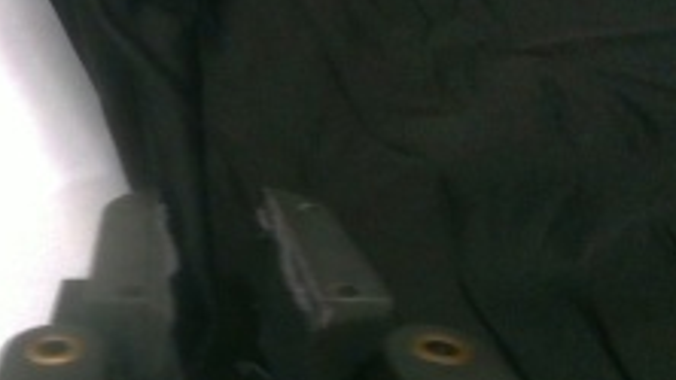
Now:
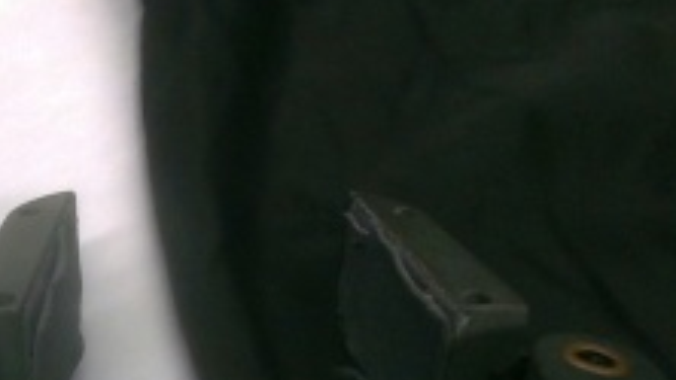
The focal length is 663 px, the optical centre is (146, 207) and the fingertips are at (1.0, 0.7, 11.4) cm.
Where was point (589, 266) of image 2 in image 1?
[500, 327]
